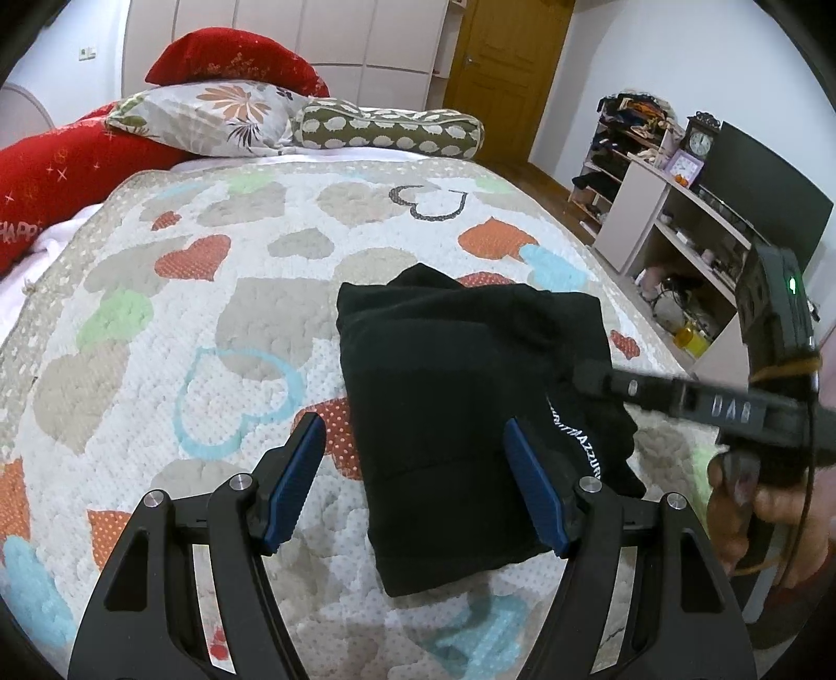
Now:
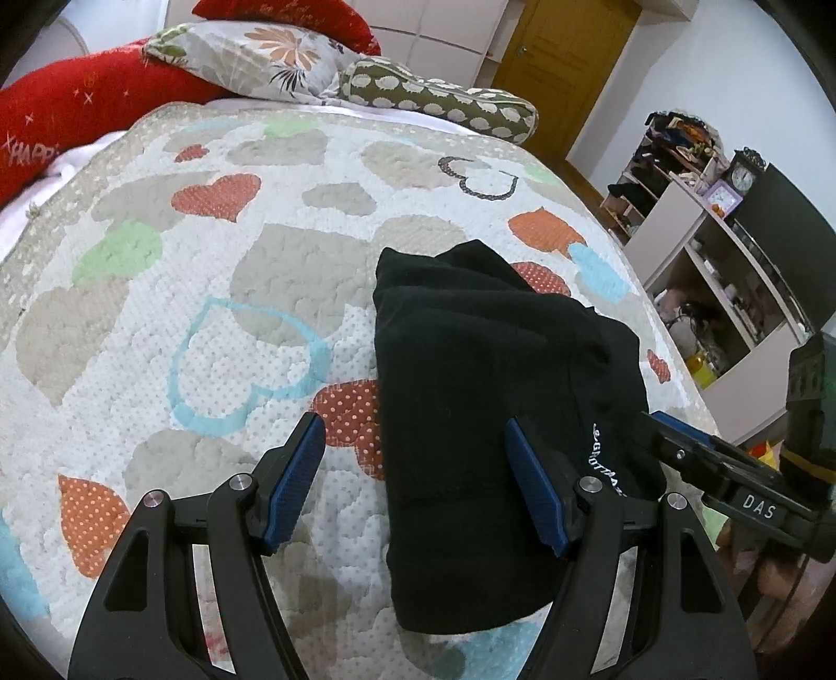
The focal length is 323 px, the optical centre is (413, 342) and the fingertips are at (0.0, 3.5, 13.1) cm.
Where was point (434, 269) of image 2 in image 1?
[387, 292]
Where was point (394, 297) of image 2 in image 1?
[354, 321]
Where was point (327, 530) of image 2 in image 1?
[315, 525]
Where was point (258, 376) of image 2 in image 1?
[247, 407]
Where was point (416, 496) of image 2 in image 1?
[387, 474]
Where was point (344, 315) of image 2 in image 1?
[312, 347]
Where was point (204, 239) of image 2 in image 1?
[187, 298]
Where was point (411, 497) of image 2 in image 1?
[384, 476]
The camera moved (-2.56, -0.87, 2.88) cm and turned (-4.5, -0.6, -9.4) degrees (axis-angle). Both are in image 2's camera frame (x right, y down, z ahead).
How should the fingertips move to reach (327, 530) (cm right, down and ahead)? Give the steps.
In image 1: (315, 525)
Lens distortion: significant, but it mostly cancels in the depth
With the camera's turn undone = (315, 525) rotated by (4.5, 0.6, 9.4) degrees = (297, 475)
Disparity in y = 475 - 530 = -55 px
Pixels from centre = 475 - 342 = 133 px
Depth = (focal length × move down - pixels from centre × move ahead) / disparity = (323 × (-0.87) - 133 × 2.88) / (-55) = (-281.01 - 383.04) / (-55) = -664.05 / (-55) = 12.1 cm
Right of the camera ≈ -3.8 cm
Down from the camera ≈ 8.3 cm
Offset = (right, down, depth) - fingertips = (-3.8, 8.3, 12.1) - (0.0, 3.5, 13.1) = (-3.8, 4.8, -1.0) cm
Is that point where the fingertips would close? no
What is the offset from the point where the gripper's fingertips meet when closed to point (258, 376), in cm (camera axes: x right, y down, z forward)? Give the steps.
In image 1: (247, 407)
Lens distortion: too large to triangulate
Estimated depth ≈ 15.7 cm
Right of the camera ≈ -8.3 cm
Down from the camera ≈ 1.8 cm
Offset = (right, down, depth) - fingertips = (-8.3, 1.8, 15.7) - (0.0, 3.5, 13.1) = (-8.3, -1.7, 2.6) cm
Is that point where the fingertips would close? no
